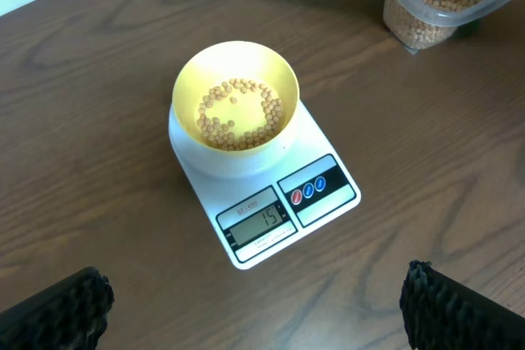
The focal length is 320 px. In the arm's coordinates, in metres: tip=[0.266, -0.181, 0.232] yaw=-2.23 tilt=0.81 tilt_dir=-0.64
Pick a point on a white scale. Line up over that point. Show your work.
White scale: pixel (268, 207)
Going straight down, the gripper lands at: (261, 289)
Error right in the image ≈ 0.007 m
Error up in the image ≈ 0.080 m
Image right, in the arm's axes = (cos(yaw), sin(yaw)) = (cos(-2.23), sin(-2.23)) = (-0.612, -0.790)
Image up, in the arm's axes = (-sin(yaw), cos(yaw)) = (0.790, -0.612)
Move = error right * image right + error up * image up = 0.007 * (-0.612, -0.790) + 0.080 * (0.790, -0.612) = (0.059, -0.054) m
New position = tip + move = (0.266, -0.181) + (0.059, -0.054) = (0.325, -0.235) m
Distance to move = sqrt(0.059^2 + (-0.054)^2) = 0.080 m
Already lined up (within 0.02 m)? 0.080 >= 0.02, so no
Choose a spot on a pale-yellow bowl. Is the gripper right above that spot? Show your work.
Pale-yellow bowl: pixel (229, 59)
Going straight down, the gripper lands at: (261, 289)
Error right in the image ≈ -0.034 m
Error up in the image ≈ 0.225 m
Image right, in the arm's axes = (cos(yaw), sin(yaw)) = (cos(-2.23), sin(-2.23)) = (-0.612, -0.790)
Image up, in the arm's axes = (-sin(yaw), cos(yaw)) = (0.790, -0.612)
Move = error right * image right + error up * image up = -0.034 * (-0.612, -0.790) + 0.225 * (0.790, -0.612) = (0.199, -0.111) m
New position = tip + move = (0.266, -0.181) + (0.199, -0.111) = (0.465, -0.292) m
Distance to move = sqrt(0.199^2 + (-0.111)^2) = 0.228 m
Lined up (within 0.02 m)? 0.228 >= 0.02, so no
